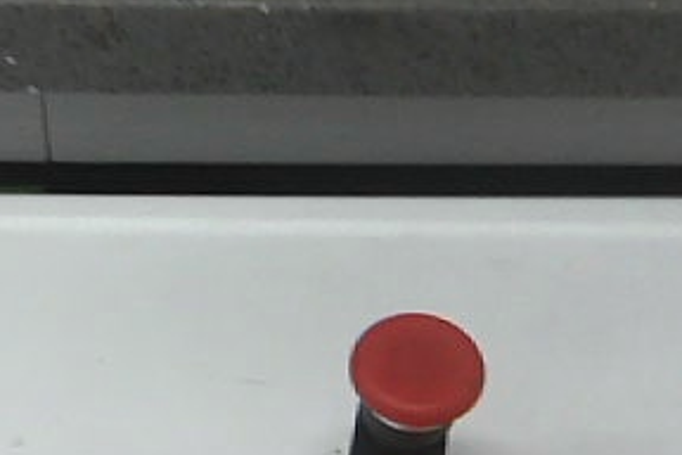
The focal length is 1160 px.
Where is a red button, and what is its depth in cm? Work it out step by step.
Pixel: (415, 370)
Edges: (372, 325), (461, 414)
Size in pixels = √((461 − 372)² + (414 − 325)²) = 126 px
Real size ≈ 3.7 cm
Distance from the camera = focal length × real size ÷ size in pixels = 1160 × 3.7 ÷ 126 = 34.1 cm
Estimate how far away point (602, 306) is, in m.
0.437
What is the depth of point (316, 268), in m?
0.447
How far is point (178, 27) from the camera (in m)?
0.394
